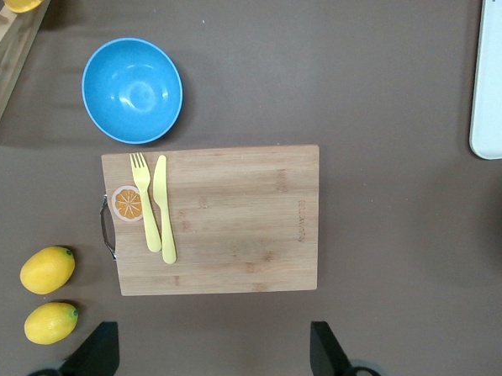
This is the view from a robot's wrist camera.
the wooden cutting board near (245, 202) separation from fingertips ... 35.0 cm
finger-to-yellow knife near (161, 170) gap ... 36.5 cm
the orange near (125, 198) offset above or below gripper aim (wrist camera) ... up: 4.4 cm
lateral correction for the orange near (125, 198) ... left: 16.1 cm
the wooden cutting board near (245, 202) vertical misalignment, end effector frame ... up: 3.7 cm
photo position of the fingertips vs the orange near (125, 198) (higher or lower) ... lower
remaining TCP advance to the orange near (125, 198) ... 34.5 cm
